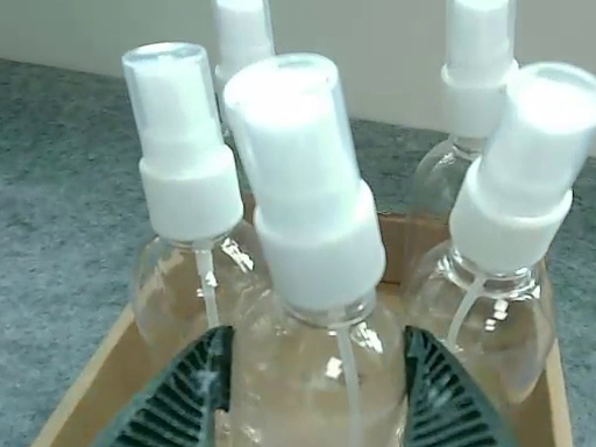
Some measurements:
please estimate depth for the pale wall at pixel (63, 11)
45.7 cm.

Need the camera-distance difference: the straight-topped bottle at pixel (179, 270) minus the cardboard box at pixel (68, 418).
-2.1 cm.

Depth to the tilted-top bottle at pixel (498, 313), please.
12.5 cm.

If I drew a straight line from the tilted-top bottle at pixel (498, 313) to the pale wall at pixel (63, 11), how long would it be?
45.7 cm.

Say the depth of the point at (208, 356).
11.0 cm.

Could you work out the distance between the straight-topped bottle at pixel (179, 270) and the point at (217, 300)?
1.4 cm.

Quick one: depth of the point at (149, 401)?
9.5 cm.

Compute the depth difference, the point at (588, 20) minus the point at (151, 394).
21.6 cm.

